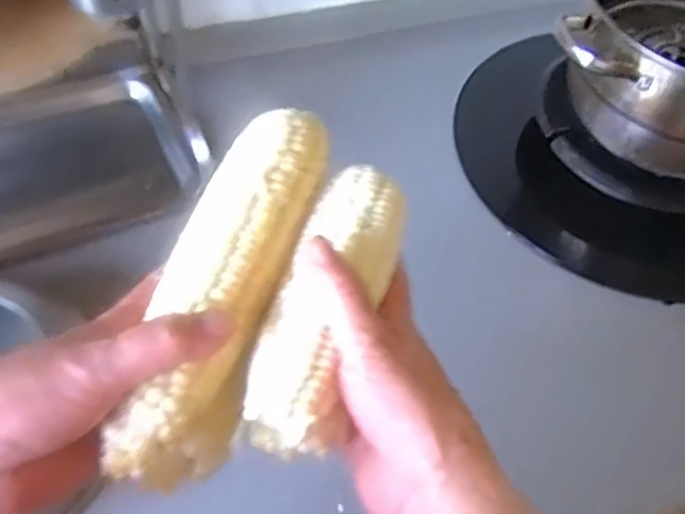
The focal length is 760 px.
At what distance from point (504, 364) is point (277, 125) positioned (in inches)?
23.02

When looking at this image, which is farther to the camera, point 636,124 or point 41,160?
point 41,160

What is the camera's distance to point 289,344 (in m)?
0.321

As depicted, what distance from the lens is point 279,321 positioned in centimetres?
32.7

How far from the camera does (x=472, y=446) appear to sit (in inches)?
11.56

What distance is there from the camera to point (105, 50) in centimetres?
86.1

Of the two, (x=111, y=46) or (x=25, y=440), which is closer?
(x=25, y=440)

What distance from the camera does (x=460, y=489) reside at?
0.930 ft

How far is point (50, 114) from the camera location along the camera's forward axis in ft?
3.174

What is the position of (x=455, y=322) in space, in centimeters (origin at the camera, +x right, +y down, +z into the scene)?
(13.6, 7.9, 91.2)

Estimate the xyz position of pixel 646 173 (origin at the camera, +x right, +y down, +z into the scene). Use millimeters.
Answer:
(321, -88, 783)

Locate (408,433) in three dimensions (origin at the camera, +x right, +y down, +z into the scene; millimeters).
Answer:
(26, 68, 295)

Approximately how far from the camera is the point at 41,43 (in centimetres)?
76.3

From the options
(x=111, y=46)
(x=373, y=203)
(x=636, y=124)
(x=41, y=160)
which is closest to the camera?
(x=373, y=203)

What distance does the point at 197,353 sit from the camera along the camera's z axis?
306mm

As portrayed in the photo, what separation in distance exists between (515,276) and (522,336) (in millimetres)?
71

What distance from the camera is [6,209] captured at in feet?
3.217

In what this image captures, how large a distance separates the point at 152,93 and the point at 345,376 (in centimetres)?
64.5

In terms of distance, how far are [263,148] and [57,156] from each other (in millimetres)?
716

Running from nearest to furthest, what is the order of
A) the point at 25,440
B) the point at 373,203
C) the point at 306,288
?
the point at 25,440 < the point at 306,288 < the point at 373,203

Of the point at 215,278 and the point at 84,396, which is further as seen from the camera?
the point at 215,278

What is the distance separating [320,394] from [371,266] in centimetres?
6.5

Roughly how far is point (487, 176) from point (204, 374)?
637mm
